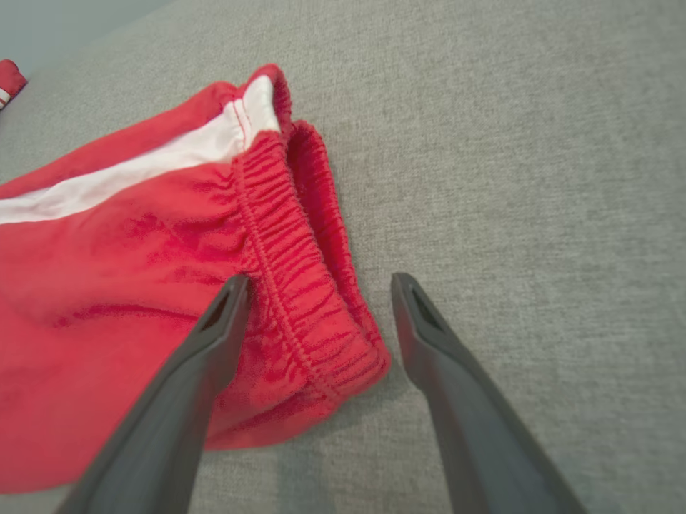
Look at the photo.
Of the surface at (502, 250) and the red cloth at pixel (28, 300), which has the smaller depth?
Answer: the surface at (502, 250)
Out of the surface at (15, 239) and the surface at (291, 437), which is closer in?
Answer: the surface at (291, 437)
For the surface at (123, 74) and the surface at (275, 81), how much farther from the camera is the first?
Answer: 0.129 meters
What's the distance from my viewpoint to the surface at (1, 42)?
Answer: 0.610 meters
